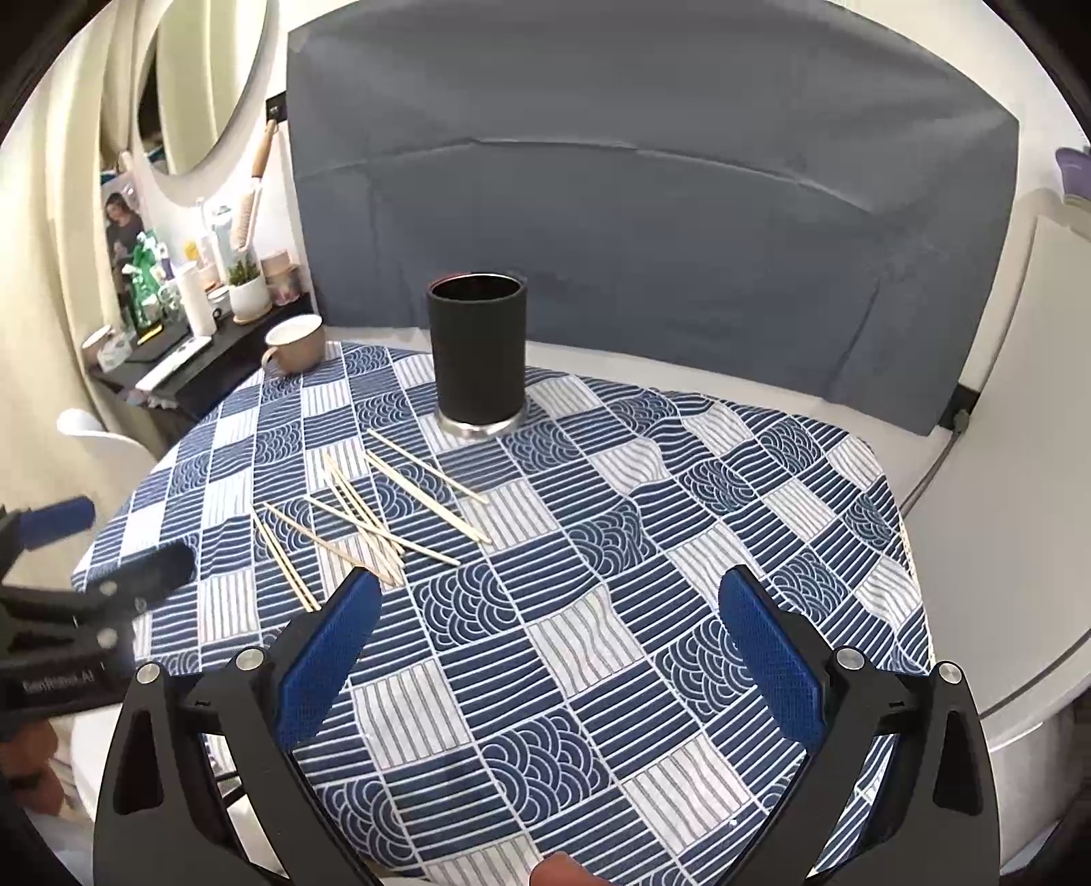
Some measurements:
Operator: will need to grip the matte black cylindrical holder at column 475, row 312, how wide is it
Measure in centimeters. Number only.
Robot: 10.0
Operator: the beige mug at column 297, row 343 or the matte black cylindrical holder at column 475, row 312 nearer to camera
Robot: matte black cylindrical holder
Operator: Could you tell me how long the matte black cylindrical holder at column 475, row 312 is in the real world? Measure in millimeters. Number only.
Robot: 194
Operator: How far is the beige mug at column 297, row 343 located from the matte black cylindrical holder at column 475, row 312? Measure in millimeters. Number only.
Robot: 342
